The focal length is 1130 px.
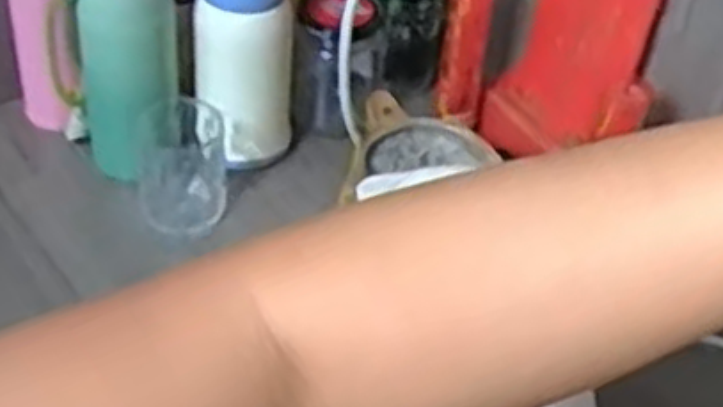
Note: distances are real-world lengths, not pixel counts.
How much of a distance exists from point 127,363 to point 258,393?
37mm

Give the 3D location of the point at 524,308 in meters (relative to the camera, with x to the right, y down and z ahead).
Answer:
(0.045, 0.029, 0.306)

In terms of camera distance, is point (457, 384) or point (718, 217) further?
point (457, 384)

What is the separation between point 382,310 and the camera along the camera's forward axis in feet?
1.01

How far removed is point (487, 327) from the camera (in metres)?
0.31

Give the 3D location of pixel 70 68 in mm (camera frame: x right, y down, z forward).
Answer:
(-237, -110, 923)

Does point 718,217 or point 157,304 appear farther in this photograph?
point 157,304

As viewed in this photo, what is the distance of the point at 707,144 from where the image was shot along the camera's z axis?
11.62 inches

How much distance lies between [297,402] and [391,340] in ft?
0.10

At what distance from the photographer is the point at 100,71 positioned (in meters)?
0.91

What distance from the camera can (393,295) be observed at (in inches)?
12.14

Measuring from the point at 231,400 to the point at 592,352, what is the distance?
0.328ft

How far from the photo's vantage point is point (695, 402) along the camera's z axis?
82.7 centimetres

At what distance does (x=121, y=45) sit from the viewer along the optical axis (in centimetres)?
87.3

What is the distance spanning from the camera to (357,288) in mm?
310

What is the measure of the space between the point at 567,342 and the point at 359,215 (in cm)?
6.9

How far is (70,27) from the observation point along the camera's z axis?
89.1cm

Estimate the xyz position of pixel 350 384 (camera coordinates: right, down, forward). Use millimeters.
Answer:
(-3, 51, 316)

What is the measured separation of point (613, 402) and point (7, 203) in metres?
0.52

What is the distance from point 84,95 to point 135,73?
0.249ft
